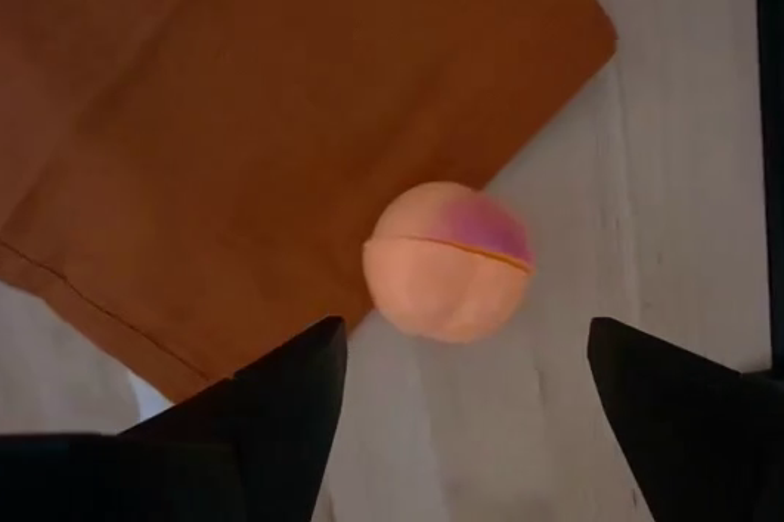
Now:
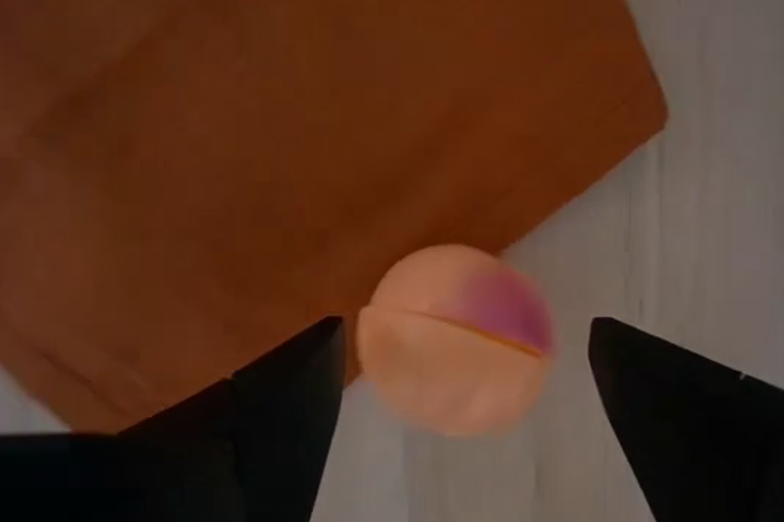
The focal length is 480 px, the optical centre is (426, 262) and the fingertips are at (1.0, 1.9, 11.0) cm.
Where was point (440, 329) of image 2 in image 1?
[429, 248]
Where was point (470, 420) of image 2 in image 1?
[463, 324]
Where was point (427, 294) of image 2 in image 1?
[419, 224]
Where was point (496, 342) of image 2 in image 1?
[481, 256]
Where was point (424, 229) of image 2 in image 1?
[413, 171]
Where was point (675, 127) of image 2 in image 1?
[628, 57]
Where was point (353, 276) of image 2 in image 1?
[356, 216]
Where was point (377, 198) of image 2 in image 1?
[369, 148]
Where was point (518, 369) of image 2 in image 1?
[499, 276]
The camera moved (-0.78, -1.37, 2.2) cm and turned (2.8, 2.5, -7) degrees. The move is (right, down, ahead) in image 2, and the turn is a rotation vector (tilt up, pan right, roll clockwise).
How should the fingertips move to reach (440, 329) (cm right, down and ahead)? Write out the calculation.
Match in image 1: (429, 248)
Lens distortion: small
Corrected for the turn = (429, 248) rotated by (-2.8, -2.5, 7) degrees = (408, 271)
Shift in y = 271 − 329 = -58 px
Pixels from centre = 271 − 262 = 9 px
Depth = (focal length × move down − pixels from centre × move ahead) / shift = (480 × (-1.37) − 9 × 2.2) / (-58) = (-657.6 − 19.8) / (-58) = -677.4 / (-58) = 11.7 cm
Right of the camera = (x − centre x) × depth / focal length = (440 − 426) × 11.7 / 480 = 0.3 cm
Down from the camera = (y − centre y) × depth / focal length = (329 − 262) × 11.7 / 480 = 1.6 cm
Offset = (right, down, depth) − fingertips = (0.3, 1.6, 11.7) − (1.0, 1.9, 11.0) = (-0.7, -0.3, 0.7) cm
Between the fingers? maybe
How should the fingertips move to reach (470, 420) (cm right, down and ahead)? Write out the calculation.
Match in image 1: (463, 324)
Lens distortion: small
Corrected for the turn = (463, 324) rotated by (-2.8, -2.5, 7) degrees = (433, 351)
Shift in y = 351 − 420 = -69 px
Pixels from centre = 351 − 262 = 89 px
Depth = (focal length × move down − pixels from centre × move ahead) / shift = (480 × (-1.37) − 89 × 2.2) / (-69) = (-657.6 − 195.8) / (-69) = -853.4 / (-69) = 12.4 cm
Right of the camera = (x − centre x) × depth / focal length = (470 − 426) × 12.4 / 480 = 1.1 cm
Down from the camera = (y − centre y) × depth / focal length = (420 − 262) × 12.4 / 480 = 4.1 cm
Offset = (right, down, depth) − fingertips = (1.1, 4.1, 12.4) − (1.0, 1.9, 11.0) = (0.1, 2.2, 1.4) cm
Between the fingers? no
